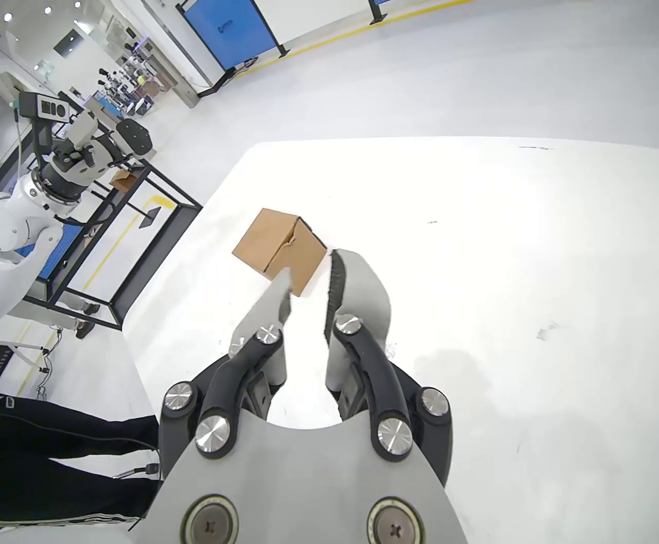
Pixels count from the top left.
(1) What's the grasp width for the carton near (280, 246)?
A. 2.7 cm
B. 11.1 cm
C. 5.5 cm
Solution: B
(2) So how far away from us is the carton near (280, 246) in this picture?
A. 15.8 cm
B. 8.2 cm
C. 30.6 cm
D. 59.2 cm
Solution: C
